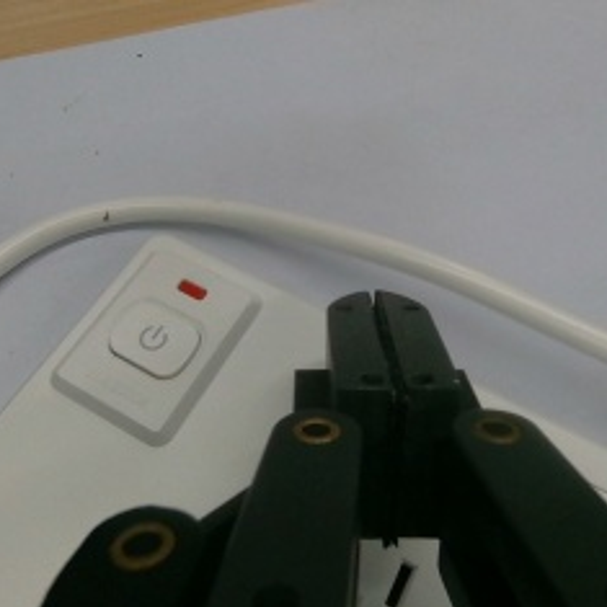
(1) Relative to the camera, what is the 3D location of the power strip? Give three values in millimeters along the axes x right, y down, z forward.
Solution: (-35, 22, 109)
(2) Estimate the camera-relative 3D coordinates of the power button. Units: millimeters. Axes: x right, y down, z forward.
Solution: (-34, 6, 117)
